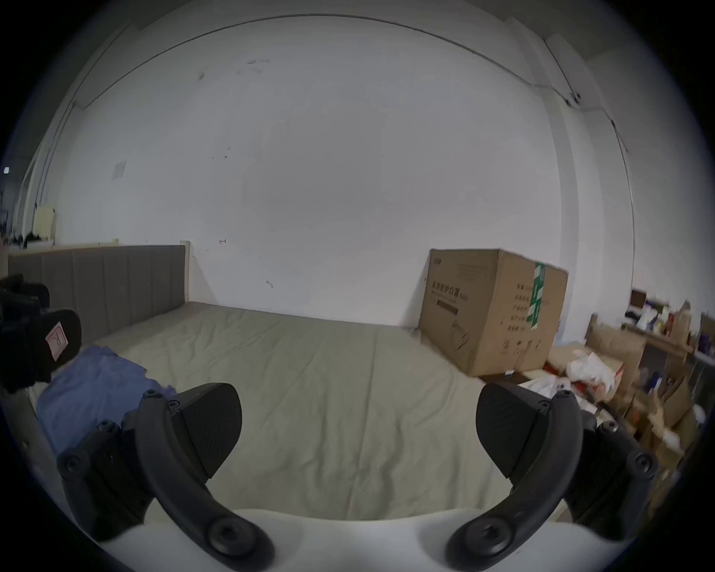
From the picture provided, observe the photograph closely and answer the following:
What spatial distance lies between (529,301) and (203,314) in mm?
1533

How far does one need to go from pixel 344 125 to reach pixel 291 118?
1.126 ft

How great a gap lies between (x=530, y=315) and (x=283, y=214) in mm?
1328

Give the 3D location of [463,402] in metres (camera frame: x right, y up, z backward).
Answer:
(0.327, -0.358, -0.541)

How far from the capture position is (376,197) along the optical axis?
1154 millimetres

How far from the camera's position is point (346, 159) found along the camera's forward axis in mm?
1099

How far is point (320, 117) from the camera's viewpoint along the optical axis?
3.391ft

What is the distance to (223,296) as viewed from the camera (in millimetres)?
1139

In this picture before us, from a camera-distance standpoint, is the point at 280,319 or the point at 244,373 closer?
the point at 244,373

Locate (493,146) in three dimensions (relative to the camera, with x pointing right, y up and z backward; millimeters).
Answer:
(1011, 1043, -1133)

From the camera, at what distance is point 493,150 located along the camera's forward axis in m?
1.139

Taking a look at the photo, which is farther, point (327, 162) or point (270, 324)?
point (327, 162)

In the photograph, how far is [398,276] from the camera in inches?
48.85

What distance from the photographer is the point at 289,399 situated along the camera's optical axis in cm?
48.3

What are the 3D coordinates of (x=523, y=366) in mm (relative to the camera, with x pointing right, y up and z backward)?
(756, -366, -727)

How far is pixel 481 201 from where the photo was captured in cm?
120.2

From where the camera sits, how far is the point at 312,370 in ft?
2.119

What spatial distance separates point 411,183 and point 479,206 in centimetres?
50.3

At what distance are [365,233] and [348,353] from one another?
26.89 inches

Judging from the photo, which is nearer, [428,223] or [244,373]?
[244,373]

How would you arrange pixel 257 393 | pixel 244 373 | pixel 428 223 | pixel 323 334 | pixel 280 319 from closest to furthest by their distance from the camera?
pixel 257 393 < pixel 244 373 < pixel 323 334 < pixel 280 319 < pixel 428 223

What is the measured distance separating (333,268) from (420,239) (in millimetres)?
552

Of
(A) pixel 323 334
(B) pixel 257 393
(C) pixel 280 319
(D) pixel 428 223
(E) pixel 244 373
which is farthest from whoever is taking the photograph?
(D) pixel 428 223
